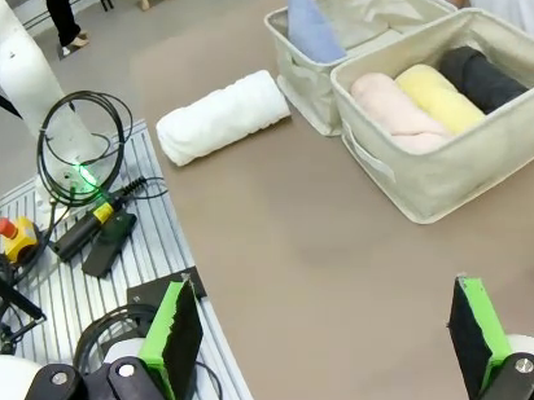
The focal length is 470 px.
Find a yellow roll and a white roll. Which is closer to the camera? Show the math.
Yellow roll: at (423, 83), depth: about 66.5 cm
White roll: at (249, 105), depth: about 74.3 cm
Compare the depths: 66.5 < 74.3
Closer: yellow roll
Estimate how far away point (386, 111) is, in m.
0.62
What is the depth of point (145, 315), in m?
0.71
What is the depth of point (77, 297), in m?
0.78
